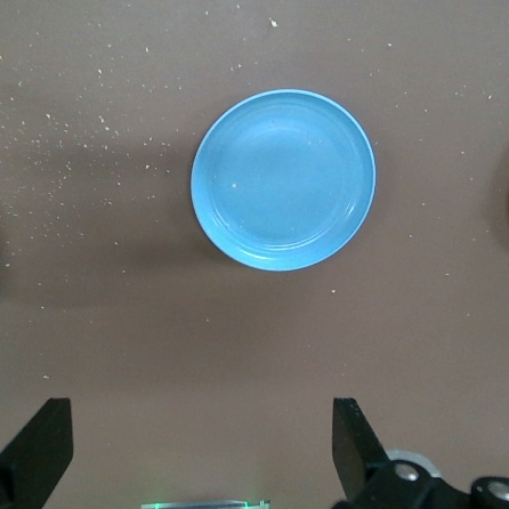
end effector tip to the blue plate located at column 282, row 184 distance (millimeters) ... 356
